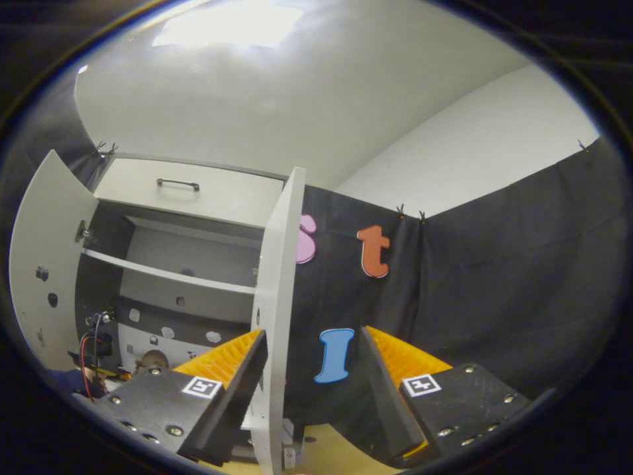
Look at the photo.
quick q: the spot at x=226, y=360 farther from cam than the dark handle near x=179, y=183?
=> no
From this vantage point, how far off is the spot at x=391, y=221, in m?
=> about 1.069 m
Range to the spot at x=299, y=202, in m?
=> about 0.215 m
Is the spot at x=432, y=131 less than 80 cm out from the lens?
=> no
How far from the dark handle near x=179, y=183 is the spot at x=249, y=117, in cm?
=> about 193.0 cm
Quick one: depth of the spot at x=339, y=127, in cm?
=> about 202.4 cm
